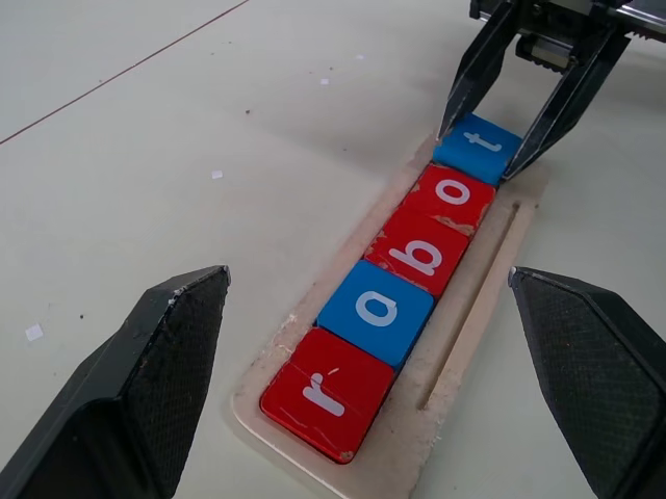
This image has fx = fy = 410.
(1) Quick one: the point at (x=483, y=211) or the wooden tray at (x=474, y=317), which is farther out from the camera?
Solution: the point at (x=483, y=211)
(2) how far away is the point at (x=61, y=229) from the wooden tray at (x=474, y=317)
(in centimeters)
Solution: 16.9 cm
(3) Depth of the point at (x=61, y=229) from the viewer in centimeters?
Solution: 17.0 cm
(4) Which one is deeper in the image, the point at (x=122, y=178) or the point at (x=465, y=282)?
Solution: the point at (x=122, y=178)
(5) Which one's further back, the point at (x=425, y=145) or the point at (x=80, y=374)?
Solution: the point at (x=425, y=145)
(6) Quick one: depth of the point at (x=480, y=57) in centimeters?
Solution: 19.5 cm
